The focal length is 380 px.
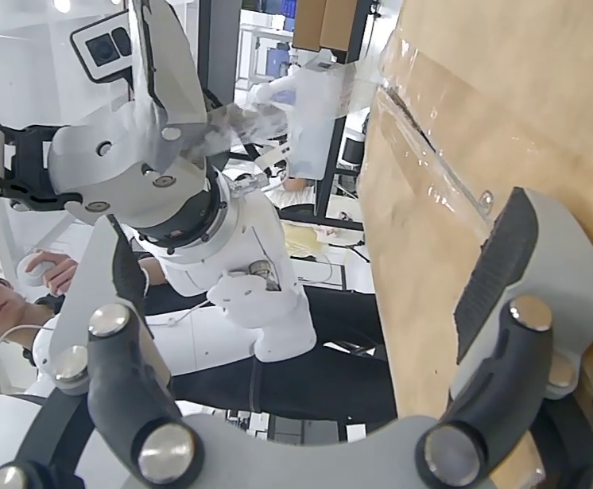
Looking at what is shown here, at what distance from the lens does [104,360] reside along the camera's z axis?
0.08 meters

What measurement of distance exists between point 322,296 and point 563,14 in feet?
3.16

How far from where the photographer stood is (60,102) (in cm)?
396.2

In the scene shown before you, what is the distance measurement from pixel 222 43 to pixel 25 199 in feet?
2.56

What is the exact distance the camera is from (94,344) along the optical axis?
0.08 metres

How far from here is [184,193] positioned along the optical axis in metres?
0.23

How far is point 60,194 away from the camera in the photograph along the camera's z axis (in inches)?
7.86

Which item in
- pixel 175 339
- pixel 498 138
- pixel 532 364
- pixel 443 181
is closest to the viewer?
pixel 532 364

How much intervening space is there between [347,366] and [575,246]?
837 mm

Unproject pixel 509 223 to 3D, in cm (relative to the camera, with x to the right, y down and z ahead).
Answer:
(5.1, -0.4, 8.8)

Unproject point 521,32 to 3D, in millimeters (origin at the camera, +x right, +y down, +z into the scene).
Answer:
(76, -69, 112)

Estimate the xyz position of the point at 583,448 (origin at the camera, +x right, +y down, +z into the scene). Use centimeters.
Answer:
(5.4, 3.9, 7.3)

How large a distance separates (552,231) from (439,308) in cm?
9.3

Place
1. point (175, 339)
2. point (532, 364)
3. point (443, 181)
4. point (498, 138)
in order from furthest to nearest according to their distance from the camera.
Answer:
point (175, 339), point (443, 181), point (498, 138), point (532, 364)

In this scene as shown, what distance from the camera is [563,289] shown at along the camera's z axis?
0.07 meters

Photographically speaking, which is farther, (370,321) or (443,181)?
(370,321)

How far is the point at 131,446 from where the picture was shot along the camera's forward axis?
0.229 ft

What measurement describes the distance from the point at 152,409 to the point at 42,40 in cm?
467.4

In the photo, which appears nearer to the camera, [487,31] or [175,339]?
[487,31]

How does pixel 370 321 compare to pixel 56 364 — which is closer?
pixel 56 364

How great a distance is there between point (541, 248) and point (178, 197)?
0.639 feet

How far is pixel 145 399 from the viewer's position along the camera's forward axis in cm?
7.4

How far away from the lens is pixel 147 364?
3.19 inches
